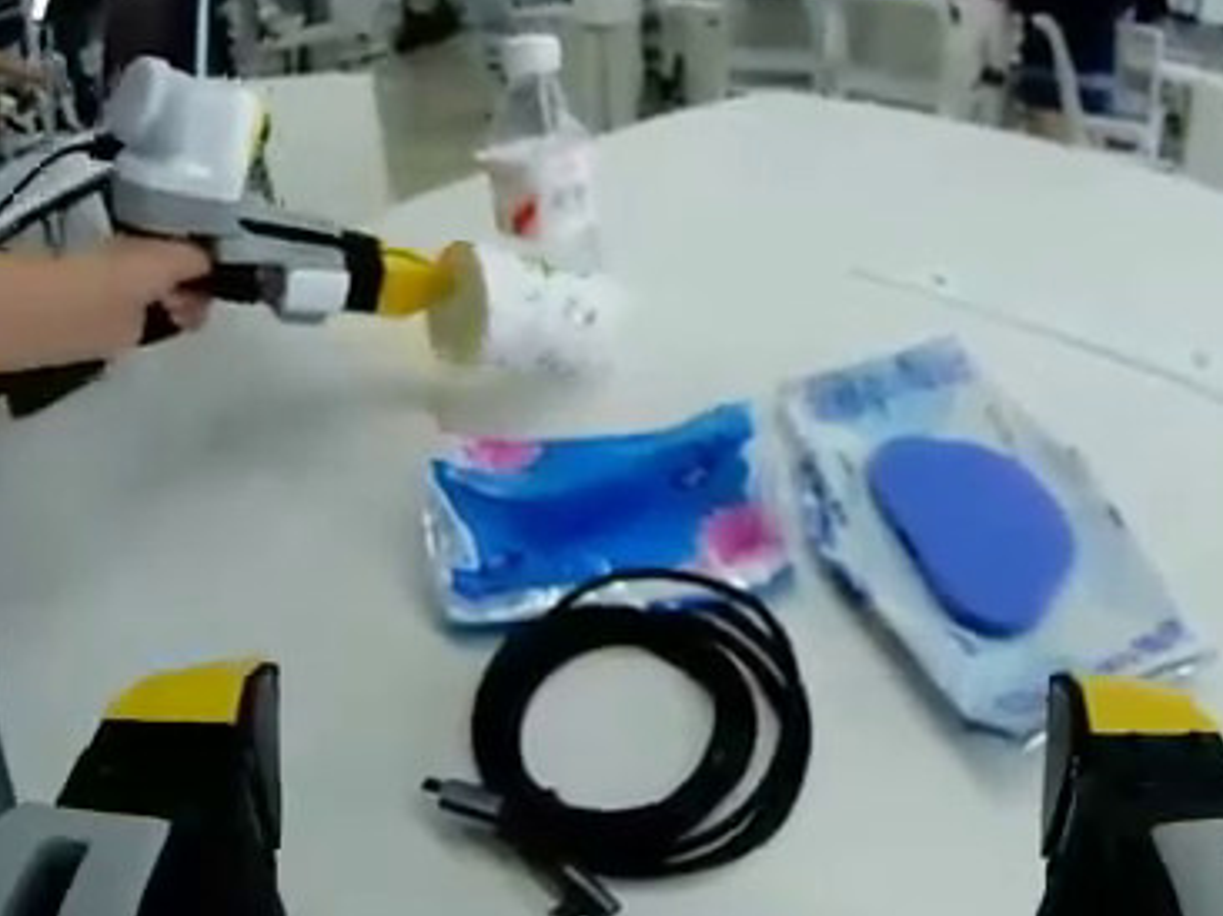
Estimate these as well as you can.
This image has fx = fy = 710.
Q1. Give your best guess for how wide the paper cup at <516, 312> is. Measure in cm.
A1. Approximately 5 centimeters.

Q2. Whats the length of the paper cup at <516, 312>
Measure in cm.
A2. Approximately 9 centimeters.

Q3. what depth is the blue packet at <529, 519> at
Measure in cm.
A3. Approximately 26 centimeters.

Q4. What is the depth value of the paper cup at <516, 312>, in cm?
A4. Approximately 33 centimeters.

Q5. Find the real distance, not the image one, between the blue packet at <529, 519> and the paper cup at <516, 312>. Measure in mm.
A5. Approximately 110 millimeters.

